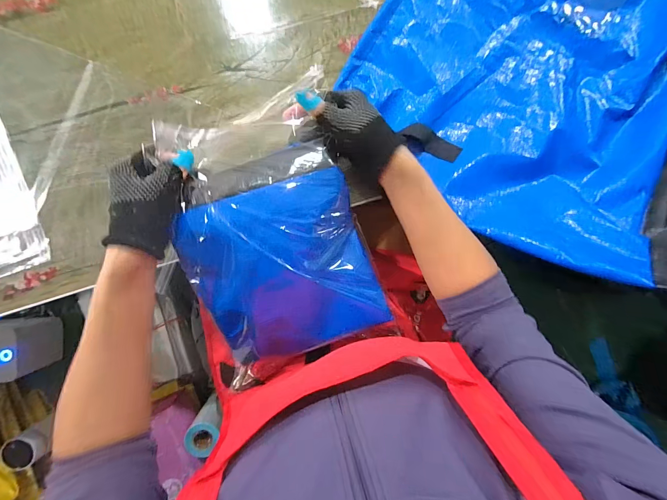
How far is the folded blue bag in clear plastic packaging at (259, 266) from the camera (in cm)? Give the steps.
Edge pixels: (168, 122), (257, 381)
Real size ≈ 31.1 cm
Apparent size = √((257 − 168)² + (381 − 122)²) = 274 px
Focal length ≈ 310 px
Distance from the camera = focal length × real size / apparent size = 310 × 31.1 / 274 = 35.2 cm
